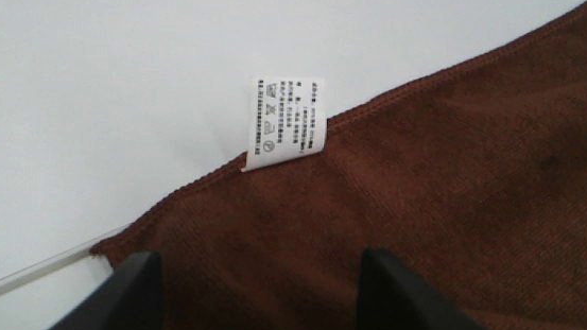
Query: How far is the white tag from the fingertips, broken down into sideways, up-down and forward-back (cm)?
Result: 1.4 cm right, 0.6 cm up, 8.7 cm forward
